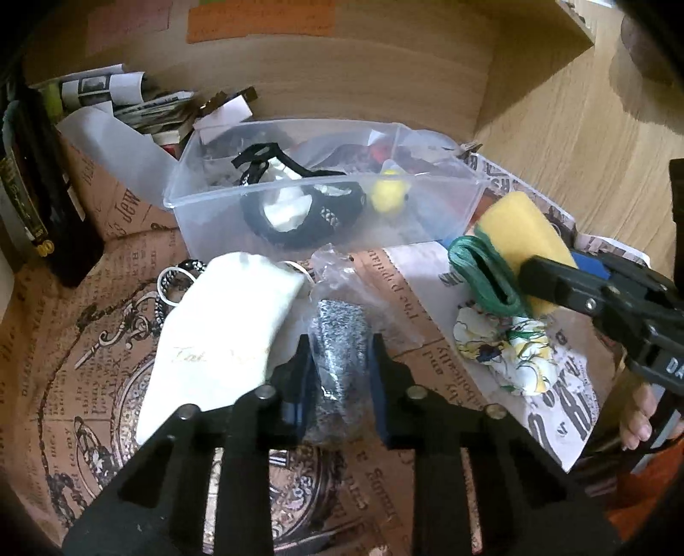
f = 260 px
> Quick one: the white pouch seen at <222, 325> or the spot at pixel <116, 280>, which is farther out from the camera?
the spot at pixel <116, 280>
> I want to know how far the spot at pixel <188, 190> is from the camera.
about 6.7 inches
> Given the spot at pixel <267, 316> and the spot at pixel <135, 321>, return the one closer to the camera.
the spot at pixel <267, 316>
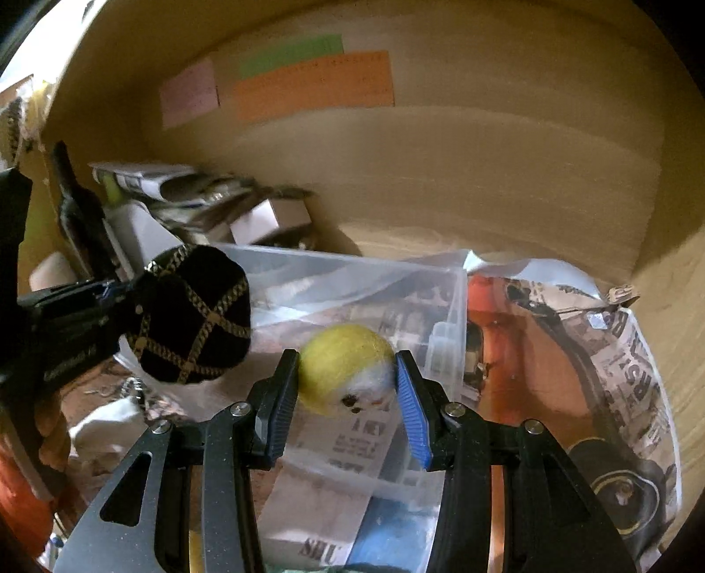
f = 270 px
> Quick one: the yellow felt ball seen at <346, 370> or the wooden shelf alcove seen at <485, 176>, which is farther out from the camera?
the wooden shelf alcove
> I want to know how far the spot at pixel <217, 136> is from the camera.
about 12.4 inches
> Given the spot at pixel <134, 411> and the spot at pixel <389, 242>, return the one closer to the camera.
the spot at pixel <134, 411>
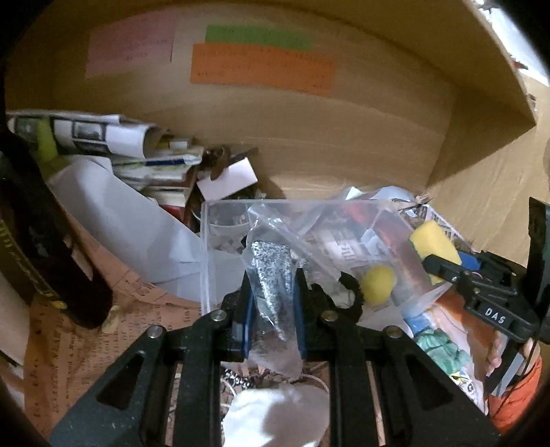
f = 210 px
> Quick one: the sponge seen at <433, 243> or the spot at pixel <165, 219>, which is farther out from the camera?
the spot at pixel <165, 219>
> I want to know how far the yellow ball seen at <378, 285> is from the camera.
about 8.1 inches
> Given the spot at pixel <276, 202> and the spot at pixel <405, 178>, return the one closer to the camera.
the spot at pixel <276, 202>
